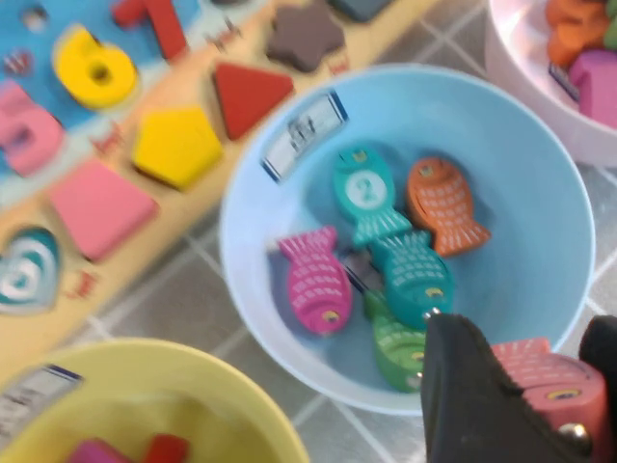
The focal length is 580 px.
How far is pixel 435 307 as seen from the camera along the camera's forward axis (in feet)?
0.68

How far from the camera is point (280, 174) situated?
8.97 inches

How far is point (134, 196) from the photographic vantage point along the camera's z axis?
0.775 feet

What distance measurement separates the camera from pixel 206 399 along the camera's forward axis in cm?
21.1

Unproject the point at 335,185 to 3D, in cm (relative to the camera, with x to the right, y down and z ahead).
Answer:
(1.0, -2.1, 23.4)

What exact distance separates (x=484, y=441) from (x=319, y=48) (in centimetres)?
22.2

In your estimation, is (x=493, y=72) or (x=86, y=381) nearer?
(x=86, y=381)

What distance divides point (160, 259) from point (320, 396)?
84 mm

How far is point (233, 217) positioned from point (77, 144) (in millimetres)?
93

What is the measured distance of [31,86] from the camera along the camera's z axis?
260 mm

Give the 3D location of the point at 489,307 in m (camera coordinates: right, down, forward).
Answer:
(0.068, 0.026, 0.222)

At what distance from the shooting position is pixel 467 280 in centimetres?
23.1

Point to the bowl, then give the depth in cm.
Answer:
(540, 193), 21.3 cm

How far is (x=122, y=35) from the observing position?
0.27 meters

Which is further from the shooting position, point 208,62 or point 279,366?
point 208,62

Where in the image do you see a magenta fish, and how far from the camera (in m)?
[317, 282], 0.219 m

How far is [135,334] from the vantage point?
22.8 centimetres

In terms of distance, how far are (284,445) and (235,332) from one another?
61mm

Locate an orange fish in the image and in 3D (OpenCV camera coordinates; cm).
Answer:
(445, 204), at (5.3, -1.3, 22.8)

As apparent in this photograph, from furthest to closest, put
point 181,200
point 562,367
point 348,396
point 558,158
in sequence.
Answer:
1. point 181,200
2. point 558,158
3. point 348,396
4. point 562,367
